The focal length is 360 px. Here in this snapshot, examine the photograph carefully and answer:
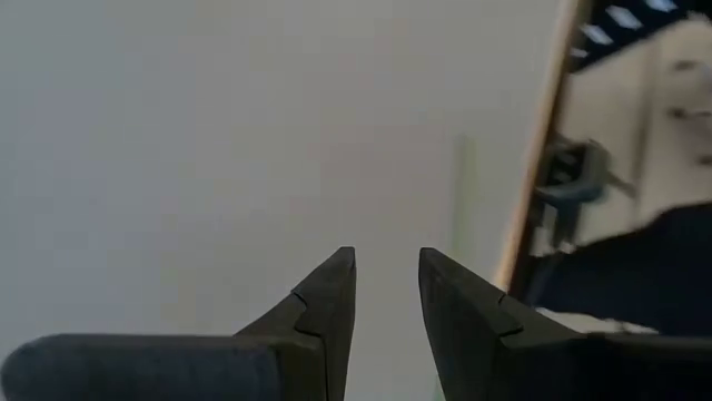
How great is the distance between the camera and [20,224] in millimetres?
179

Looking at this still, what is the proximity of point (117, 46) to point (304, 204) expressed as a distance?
144mm

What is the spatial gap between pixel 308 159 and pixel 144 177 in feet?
0.326

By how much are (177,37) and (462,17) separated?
0.244 m

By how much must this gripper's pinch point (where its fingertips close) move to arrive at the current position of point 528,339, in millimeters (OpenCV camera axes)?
(17, 3, -52)

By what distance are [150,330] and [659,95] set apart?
163.3cm

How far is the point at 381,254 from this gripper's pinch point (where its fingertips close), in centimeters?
15.1

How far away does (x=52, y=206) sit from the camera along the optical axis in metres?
0.185

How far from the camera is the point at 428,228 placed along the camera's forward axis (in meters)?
0.281

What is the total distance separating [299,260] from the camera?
0.769 ft

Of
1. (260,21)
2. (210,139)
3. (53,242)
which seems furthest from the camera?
(260,21)

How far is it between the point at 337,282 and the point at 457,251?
0.749 ft

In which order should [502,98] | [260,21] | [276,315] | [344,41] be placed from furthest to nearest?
1. [502,98]
2. [344,41]
3. [260,21]
4. [276,315]

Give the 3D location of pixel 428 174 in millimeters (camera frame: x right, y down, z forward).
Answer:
(56, -23, 288)

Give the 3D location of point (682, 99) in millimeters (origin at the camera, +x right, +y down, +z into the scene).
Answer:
(1174, -376, 1291)

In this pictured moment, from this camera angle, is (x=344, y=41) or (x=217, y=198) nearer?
(x=217, y=198)

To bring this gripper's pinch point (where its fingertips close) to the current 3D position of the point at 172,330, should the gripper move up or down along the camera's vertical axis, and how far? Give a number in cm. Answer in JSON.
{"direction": "down", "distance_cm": 5.1}

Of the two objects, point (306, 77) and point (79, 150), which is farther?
point (306, 77)

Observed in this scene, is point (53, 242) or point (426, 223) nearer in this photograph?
point (53, 242)

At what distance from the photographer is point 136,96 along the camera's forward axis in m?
0.209

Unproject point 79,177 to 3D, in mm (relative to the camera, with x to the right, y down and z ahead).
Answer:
(-150, -14, 192)

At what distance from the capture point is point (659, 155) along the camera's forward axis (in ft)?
3.940

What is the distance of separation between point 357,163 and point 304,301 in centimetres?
19.9

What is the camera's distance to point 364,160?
26.5 centimetres

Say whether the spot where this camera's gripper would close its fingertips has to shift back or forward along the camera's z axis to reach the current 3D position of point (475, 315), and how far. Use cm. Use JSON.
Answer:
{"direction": "back", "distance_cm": 4.2}

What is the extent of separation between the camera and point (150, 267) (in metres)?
0.199

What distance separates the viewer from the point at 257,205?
0.750ft
